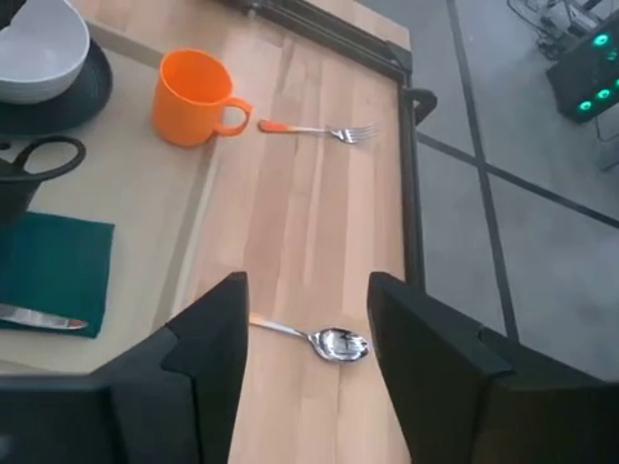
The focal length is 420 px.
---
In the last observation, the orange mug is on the left.
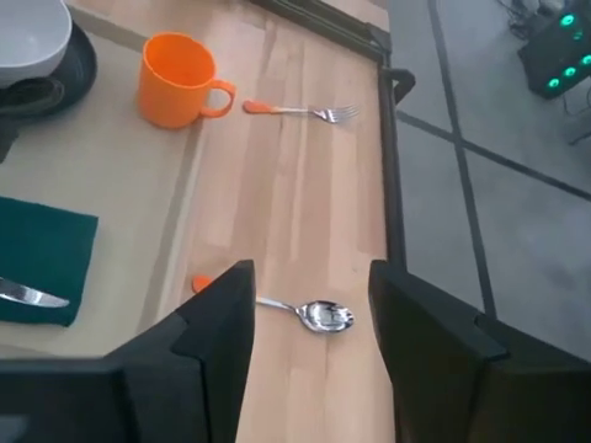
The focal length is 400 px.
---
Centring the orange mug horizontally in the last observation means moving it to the right.
